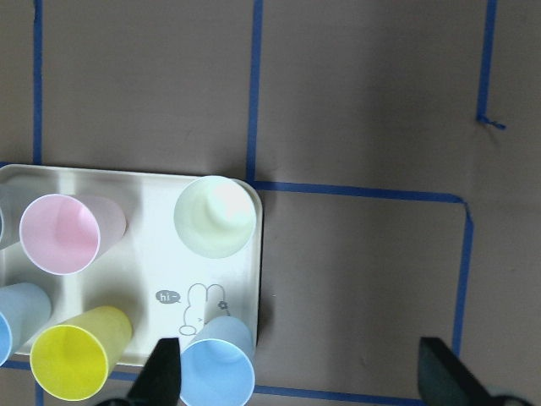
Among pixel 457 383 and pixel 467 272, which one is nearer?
pixel 457 383

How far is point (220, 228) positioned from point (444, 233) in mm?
244

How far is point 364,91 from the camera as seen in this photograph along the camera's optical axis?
41.3cm

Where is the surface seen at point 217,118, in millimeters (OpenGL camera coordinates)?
(-59, 93, -423)

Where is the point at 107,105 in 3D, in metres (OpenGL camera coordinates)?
(-0.179, 0.108, -0.427)

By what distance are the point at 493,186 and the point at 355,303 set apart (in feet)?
0.635

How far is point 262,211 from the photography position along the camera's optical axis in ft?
1.416

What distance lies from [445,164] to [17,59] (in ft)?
1.561

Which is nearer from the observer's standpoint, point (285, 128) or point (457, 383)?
point (457, 383)

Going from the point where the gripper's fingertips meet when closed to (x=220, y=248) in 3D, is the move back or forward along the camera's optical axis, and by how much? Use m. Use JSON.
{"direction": "forward", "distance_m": 0.245}

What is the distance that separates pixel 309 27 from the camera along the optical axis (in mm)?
409

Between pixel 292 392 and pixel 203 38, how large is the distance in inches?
15.98

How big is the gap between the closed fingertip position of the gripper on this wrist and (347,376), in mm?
327

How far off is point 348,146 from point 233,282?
19.7 cm

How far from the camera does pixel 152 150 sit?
1.411 ft

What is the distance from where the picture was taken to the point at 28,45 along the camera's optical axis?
0.423 meters

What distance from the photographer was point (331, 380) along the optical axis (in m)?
0.449

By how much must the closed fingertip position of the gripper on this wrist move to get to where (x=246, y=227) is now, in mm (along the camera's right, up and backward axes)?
(-41, 32, -268)

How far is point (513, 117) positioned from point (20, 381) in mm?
633

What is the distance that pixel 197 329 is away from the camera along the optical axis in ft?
1.481

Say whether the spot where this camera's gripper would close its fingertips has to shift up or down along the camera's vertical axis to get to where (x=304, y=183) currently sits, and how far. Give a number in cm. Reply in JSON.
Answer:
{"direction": "up", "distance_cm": 8.0}

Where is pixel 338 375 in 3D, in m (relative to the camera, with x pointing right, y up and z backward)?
(0.075, -0.195, -0.448)

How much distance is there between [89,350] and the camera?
0.429m

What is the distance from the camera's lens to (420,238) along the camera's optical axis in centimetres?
42.7

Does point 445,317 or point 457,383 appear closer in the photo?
point 457,383
